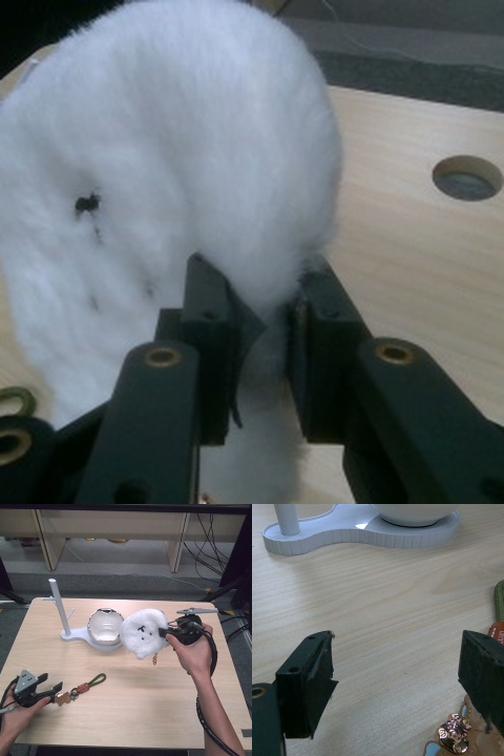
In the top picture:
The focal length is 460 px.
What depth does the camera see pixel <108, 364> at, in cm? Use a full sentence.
Seen from the camera, pixel <108, 364> lies at a depth of 13.4 centimeters.
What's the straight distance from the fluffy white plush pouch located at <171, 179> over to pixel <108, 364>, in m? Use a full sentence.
The real-world distance between the fluffy white plush pouch located at <171, 179> and pixel <108, 364> is approximately 0.065 meters.
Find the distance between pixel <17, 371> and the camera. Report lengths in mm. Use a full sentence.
Along the camera's viewing axis, pixel <17, 371> is 313 millimeters out.
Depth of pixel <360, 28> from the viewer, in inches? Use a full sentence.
Relative to the camera, pixel <360, 28> sits at a depth of 68.1 inches.
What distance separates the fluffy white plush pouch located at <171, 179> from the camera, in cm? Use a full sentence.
The camera sees the fluffy white plush pouch located at <171, 179> at a depth of 10.1 centimeters.
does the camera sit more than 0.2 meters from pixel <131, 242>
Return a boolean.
False
